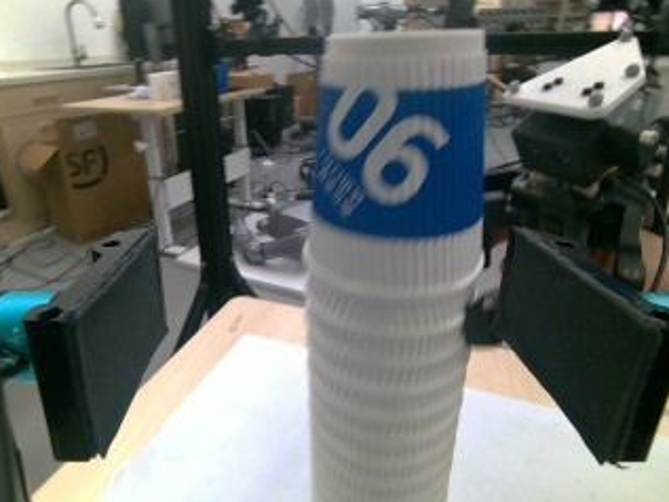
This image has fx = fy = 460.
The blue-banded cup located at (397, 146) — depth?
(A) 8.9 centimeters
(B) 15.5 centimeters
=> (B)
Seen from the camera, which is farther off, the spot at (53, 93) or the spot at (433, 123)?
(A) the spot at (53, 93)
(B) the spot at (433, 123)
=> (A)
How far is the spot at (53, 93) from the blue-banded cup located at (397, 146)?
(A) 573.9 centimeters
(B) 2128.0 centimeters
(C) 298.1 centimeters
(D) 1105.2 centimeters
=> (C)
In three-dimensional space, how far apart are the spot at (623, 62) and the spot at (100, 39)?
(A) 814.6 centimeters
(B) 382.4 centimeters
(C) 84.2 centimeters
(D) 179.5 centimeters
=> (B)
